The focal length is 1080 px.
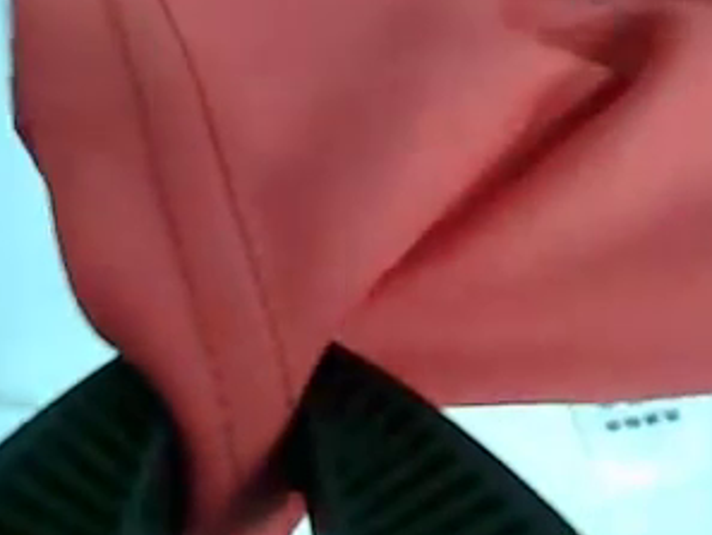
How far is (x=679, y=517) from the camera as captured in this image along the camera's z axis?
0.852ft

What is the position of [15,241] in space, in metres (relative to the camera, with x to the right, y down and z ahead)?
(-0.075, -0.006, 0.237)

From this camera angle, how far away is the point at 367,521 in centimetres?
9.9

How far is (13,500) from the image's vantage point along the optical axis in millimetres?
98

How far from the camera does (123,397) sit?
0.115 metres

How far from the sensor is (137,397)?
0.116 metres

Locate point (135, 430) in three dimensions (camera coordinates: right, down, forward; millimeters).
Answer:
(-22, 16, 110)

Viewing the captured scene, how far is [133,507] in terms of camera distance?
0.100m

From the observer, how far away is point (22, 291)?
241mm

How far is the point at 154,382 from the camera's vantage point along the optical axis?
0.394ft

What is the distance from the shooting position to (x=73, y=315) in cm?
24.3

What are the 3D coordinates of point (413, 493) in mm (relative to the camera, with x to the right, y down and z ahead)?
(5, 21, 102)
